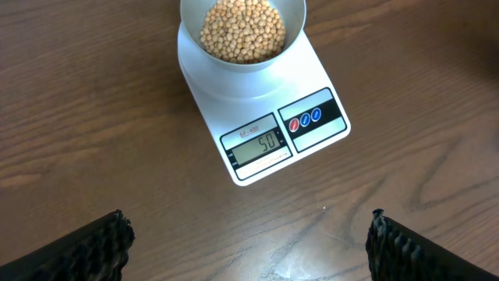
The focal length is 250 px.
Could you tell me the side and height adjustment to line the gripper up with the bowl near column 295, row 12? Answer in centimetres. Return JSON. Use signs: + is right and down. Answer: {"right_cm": 4.5, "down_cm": -7.7}
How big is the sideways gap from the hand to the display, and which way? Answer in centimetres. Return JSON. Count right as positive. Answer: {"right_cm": 1.4}
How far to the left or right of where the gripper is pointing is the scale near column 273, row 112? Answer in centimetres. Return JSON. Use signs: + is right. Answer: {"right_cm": 2.5}
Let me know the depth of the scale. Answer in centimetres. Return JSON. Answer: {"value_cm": 28.8}
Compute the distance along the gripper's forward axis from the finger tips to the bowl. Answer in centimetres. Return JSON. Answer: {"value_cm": 21.9}
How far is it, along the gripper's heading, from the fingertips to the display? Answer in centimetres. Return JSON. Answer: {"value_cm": 18.5}
